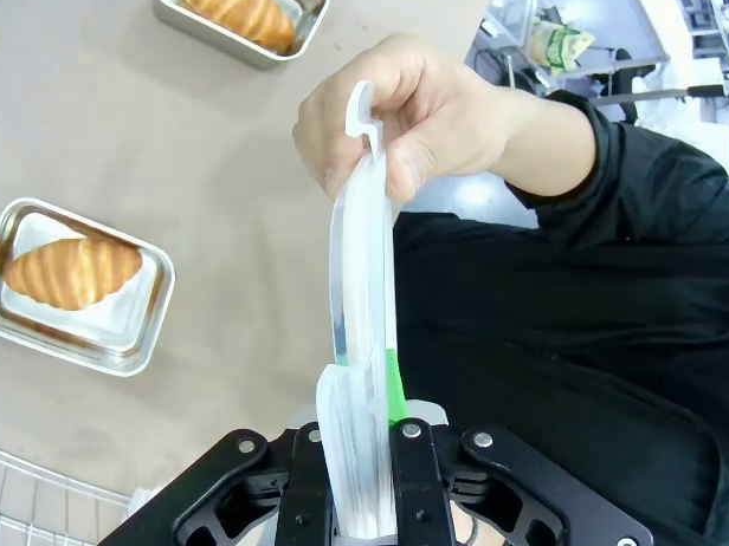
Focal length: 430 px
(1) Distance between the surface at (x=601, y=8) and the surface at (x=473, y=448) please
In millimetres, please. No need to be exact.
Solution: 2718
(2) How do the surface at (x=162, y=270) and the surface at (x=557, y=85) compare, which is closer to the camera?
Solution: surface at (x=162, y=270)
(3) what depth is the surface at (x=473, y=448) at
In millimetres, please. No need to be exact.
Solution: 96
